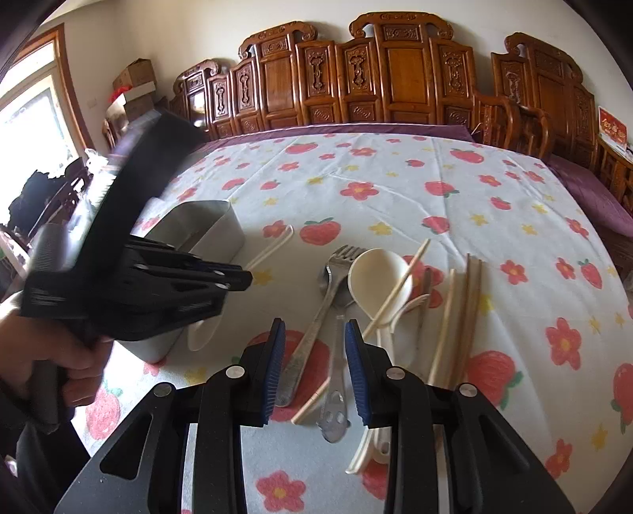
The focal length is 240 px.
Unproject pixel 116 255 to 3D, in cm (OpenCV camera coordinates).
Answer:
(-8.4, -0.5, 7.8)

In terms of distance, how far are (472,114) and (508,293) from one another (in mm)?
1118

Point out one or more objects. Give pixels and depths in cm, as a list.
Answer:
- cream ladle [376, 276]: 20.4 cm
- metal fork [320, 318]: 20.8 cm
- metal spoon [334, 407]: 14.0 cm

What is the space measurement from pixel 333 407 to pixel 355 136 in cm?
59.5

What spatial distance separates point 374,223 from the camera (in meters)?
0.287

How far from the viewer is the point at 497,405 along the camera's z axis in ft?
0.394

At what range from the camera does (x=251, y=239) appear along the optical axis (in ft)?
1.013

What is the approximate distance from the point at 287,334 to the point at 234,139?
4.693ft

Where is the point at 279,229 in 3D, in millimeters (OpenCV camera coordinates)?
(-47, -49, 312)

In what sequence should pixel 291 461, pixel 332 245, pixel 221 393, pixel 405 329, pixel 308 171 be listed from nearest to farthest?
pixel 221 393
pixel 291 461
pixel 405 329
pixel 332 245
pixel 308 171

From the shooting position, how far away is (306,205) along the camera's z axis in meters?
0.342

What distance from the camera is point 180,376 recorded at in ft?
0.606

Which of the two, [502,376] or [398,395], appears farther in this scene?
[502,376]

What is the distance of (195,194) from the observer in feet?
1.539

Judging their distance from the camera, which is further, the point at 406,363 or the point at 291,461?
the point at 406,363

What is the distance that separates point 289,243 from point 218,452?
25.6 cm

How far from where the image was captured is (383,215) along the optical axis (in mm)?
295

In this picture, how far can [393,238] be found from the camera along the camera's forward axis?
0.263 meters
